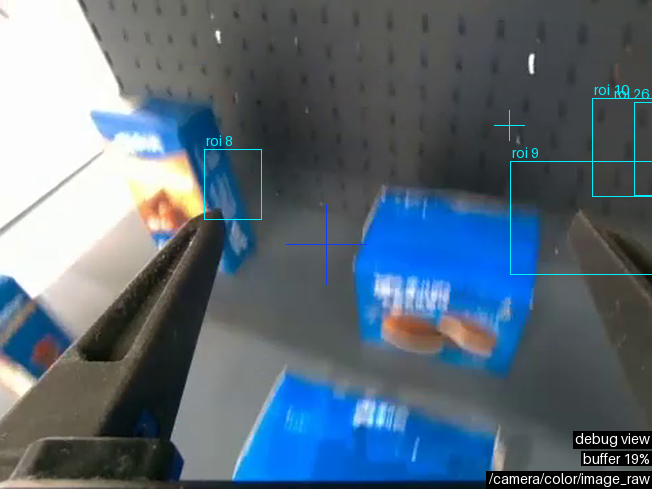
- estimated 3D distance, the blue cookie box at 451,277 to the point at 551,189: 14.6 cm
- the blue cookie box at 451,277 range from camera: 26.6 cm
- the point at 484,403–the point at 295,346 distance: 14.6 cm
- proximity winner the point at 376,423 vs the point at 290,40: the point at 376,423
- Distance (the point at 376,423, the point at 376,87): 25.1 cm
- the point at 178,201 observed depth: 36.1 cm
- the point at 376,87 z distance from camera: 34.8 cm
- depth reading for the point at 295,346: 35.1 cm
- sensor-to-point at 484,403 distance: 30.0 cm
